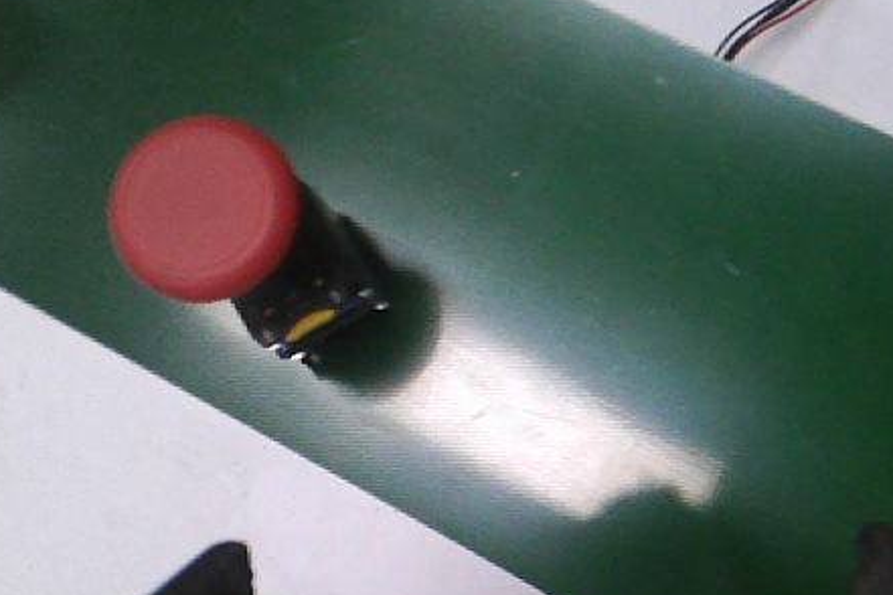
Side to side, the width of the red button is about 1.4 inches.
